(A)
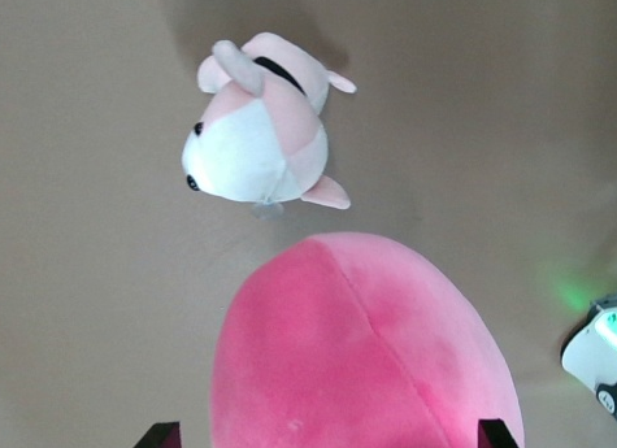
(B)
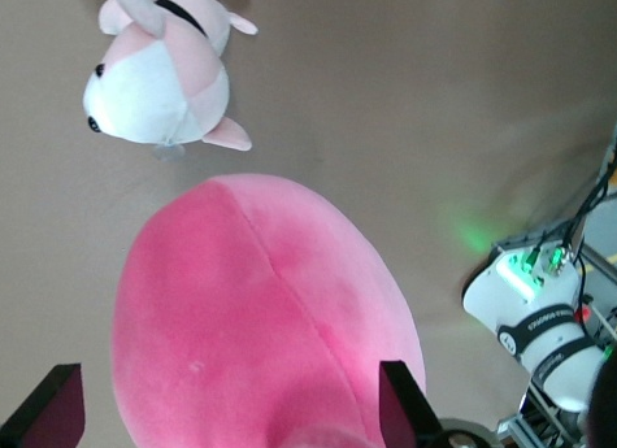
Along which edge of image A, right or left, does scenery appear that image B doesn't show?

Left.

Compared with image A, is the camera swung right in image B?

Yes.

